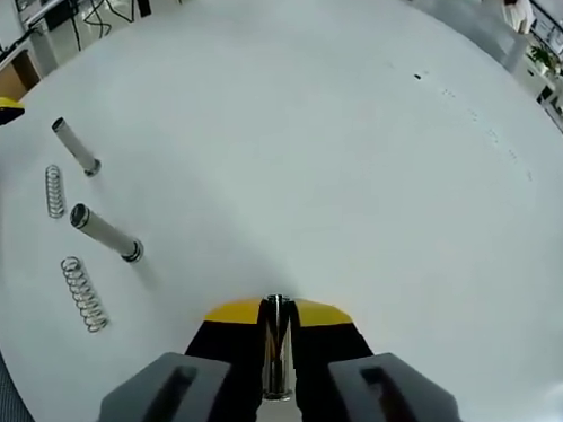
- From the camera's point of view, which is nearer: the surface at x=242, y=51 or the surface at x=140, y=192?
1) the surface at x=140, y=192 2) the surface at x=242, y=51
- 1
- how far is it the surface at x=238, y=70 to the surface at x=242, y=51
1) 2.3 inches 2) 1.6 inches 3) 3.2 inches
- 1
- what is distance of the surface at x=260, y=177 to the camera
1) 18.8 inches 2) 11.3 inches 3) 6.7 inches
- 3
- which is deeper the surface at x=238, y=70 or the surface at x=227, y=235
1) the surface at x=227, y=235 2) the surface at x=238, y=70
- 2
- Along the viewing direction, how far away is the surface at x=198, y=29?
1) 3.7 inches 2) 11.8 inches 3) 5.5 inches 4) 8.0 inches
- 2
- How far is the surface at x=415, y=344 from where the picture was taken?
1) 21.4 inches 2) 10.0 inches 3) 4.7 inches
- 3
- Taking depth into account, what's the distance between the surface at x=260, y=177 and the surface at x=140, y=192?
1) 3.6 inches 2) 2.0 inches
- 1
